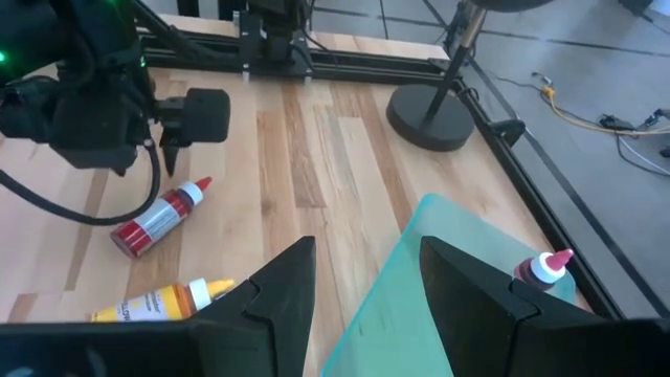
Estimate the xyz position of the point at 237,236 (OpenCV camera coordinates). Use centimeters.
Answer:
(-11.3, 5.3, 39.0)

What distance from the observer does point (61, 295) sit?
31.3 centimetres

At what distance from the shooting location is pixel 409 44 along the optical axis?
77.0 centimetres

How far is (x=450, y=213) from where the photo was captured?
407mm

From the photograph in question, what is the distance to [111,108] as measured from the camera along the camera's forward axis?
0.26 meters

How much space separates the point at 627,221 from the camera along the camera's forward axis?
188.6cm

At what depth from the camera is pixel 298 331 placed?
0.264 feet

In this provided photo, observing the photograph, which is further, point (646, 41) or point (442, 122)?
point (646, 41)

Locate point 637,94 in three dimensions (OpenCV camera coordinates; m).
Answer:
(2.611, -0.826, 2.913)

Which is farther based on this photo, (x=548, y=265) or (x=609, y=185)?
(x=609, y=185)

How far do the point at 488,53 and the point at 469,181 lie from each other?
2.82 meters

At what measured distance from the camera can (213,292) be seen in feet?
1.06

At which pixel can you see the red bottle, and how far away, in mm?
(157, 222), 349 mm

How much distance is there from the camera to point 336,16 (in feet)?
8.93

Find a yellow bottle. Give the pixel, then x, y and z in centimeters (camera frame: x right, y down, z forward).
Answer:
[157,302], at (-15.6, 9.8, 29.5)

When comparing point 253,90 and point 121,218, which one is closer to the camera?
point 121,218

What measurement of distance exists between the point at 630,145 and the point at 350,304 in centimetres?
296.6

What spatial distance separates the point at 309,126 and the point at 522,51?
325.7 centimetres

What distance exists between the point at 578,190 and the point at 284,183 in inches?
84.15
